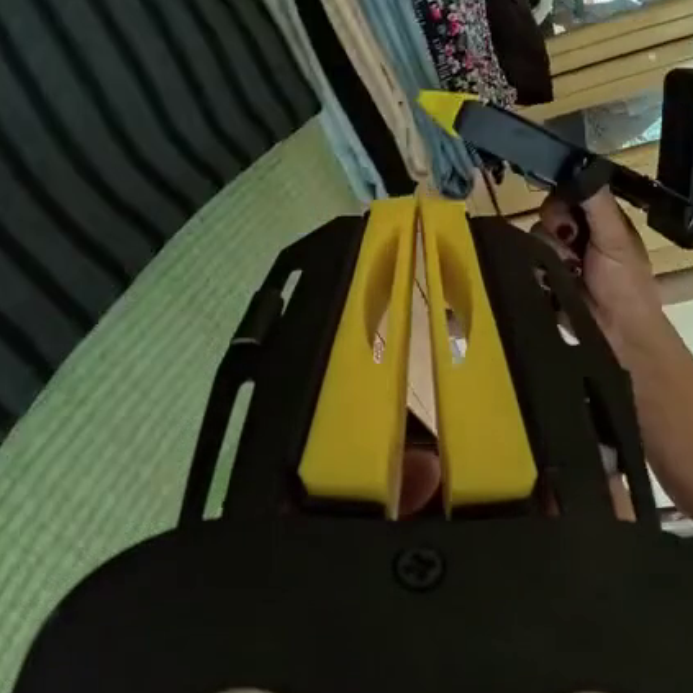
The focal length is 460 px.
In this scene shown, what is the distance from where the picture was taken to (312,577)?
0.188 feet

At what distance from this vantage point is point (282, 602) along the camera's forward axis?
0.056 metres

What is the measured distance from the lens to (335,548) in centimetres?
5.9

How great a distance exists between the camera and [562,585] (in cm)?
5.1
